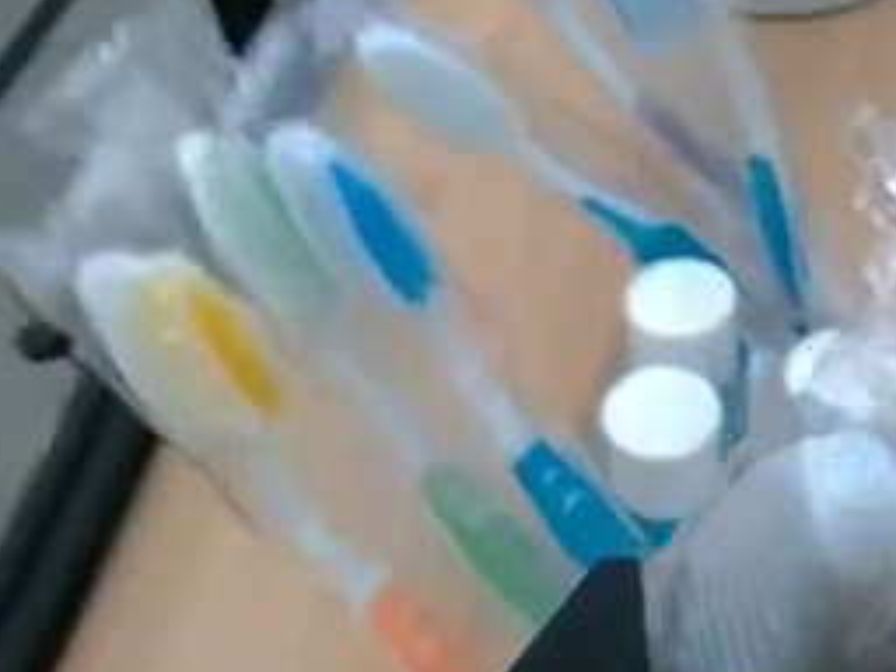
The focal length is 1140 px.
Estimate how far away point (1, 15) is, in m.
2.097
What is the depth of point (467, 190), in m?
0.397
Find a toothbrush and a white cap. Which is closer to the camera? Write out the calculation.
Toothbrush: at (362, 246), depth ≈ 15.3 cm
White cap: at (656, 407), depth ≈ 21.2 cm
Compare the depths: 15.3 < 21.2
Closer to the camera: toothbrush
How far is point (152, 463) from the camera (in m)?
0.337
